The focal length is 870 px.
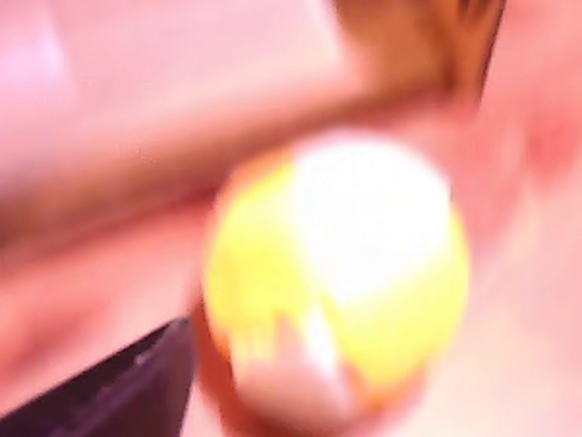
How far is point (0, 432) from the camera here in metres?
0.10

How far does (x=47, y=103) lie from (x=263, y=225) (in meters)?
0.08

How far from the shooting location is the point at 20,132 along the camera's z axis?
0.22 metres

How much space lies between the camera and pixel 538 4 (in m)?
0.30

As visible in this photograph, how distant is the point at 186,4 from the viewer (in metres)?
0.24

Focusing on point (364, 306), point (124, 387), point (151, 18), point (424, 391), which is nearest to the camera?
point (124, 387)

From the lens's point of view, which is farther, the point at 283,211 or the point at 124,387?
the point at 283,211

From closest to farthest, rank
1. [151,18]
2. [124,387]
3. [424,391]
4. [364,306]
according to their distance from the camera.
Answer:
[124,387] < [364,306] < [424,391] < [151,18]

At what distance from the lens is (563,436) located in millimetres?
196

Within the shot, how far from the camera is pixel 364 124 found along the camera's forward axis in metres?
0.25

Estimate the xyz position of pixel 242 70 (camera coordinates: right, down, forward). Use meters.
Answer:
(-0.013, -0.040, 0.238)

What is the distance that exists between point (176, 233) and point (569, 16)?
0.16 m

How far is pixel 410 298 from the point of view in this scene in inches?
6.81

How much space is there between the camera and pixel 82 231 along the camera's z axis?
22.3 cm

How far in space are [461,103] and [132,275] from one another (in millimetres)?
110

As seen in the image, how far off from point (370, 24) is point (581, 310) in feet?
0.33

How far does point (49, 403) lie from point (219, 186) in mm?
133

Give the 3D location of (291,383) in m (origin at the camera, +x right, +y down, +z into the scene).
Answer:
(0.000, 0.032, 0.172)

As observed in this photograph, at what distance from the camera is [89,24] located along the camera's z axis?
229 millimetres

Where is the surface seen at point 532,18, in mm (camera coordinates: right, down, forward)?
(83, -69, 291)

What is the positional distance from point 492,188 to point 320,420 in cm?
9.2

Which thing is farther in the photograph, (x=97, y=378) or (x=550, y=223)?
(x=550, y=223)

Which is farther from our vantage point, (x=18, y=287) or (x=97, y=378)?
(x=18, y=287)
